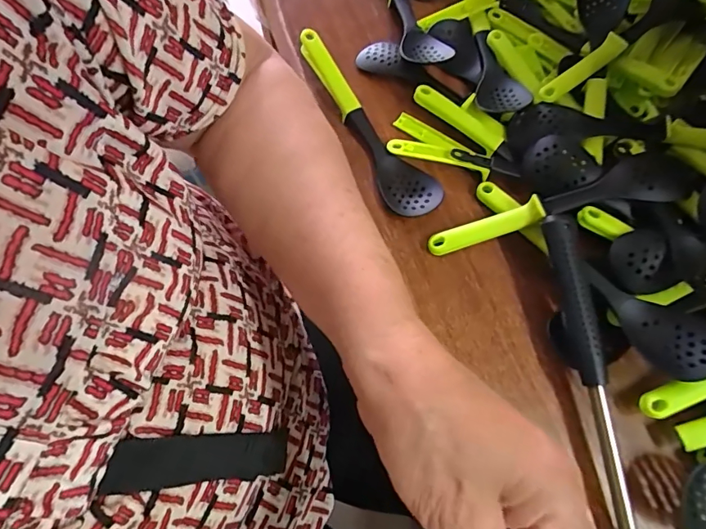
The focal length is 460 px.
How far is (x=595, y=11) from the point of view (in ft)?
1.205

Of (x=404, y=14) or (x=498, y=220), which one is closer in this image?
(x=498, y=220)

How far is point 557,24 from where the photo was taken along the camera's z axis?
371 mm

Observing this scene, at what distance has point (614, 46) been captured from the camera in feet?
1.089

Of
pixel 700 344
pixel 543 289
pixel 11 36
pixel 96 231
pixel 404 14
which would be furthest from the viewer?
pixel 404 14

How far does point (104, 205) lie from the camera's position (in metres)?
0.176

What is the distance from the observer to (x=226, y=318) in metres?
0.274

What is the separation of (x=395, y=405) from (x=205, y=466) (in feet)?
0.395

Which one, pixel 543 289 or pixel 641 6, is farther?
pixel 641 6

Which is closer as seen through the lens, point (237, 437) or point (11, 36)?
point (11, 36)

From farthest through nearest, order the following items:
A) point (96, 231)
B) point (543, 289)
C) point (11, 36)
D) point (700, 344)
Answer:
point (543, 289) > point (700, 344) > point (96, 231) > point (11, 36)

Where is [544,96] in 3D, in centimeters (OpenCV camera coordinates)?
(14.1, -12.4, 32.9)

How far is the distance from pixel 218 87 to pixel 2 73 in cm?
11.8

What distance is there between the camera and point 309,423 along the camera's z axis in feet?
1.152

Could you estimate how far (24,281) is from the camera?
15.5 cm

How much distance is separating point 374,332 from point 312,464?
19.1cm

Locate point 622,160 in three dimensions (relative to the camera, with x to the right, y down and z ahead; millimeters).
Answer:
(185, -71, 306)

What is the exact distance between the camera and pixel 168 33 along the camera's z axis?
8.06 inches

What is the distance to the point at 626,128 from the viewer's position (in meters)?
0.315

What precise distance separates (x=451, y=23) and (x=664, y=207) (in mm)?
222

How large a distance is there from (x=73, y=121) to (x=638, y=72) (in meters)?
0.373

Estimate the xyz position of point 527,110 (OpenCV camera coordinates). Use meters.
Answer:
(0.129, -0.114, 0.331)

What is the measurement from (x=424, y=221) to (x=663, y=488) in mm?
214
